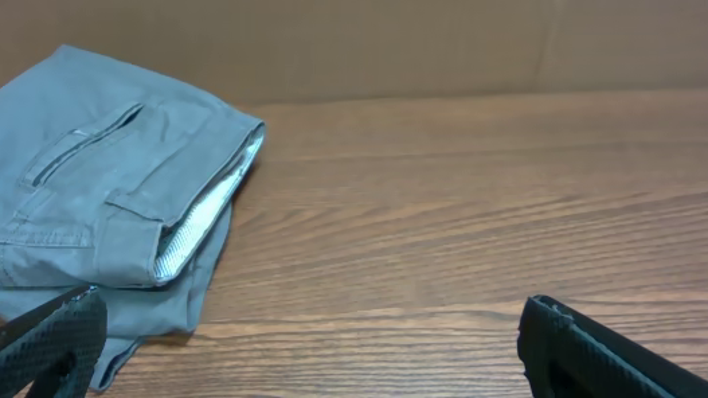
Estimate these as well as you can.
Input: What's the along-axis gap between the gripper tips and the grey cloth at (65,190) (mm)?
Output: 189 mm
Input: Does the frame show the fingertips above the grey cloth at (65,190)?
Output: No
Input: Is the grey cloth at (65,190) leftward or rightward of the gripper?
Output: Left
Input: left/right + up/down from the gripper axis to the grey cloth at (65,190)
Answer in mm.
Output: 174 mm left and 81 mm down
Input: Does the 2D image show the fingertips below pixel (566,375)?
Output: No
